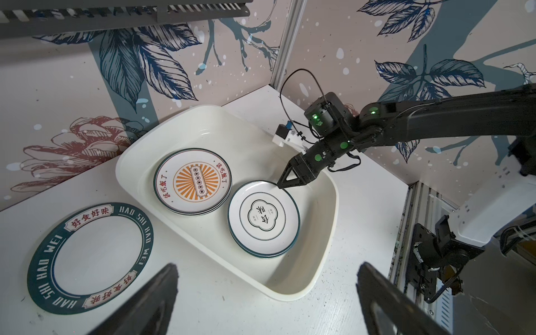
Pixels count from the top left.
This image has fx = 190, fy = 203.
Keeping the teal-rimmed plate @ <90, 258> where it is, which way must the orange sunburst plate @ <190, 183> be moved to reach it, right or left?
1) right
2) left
2
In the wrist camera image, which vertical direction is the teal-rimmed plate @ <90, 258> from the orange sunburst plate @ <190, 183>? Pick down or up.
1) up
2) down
2
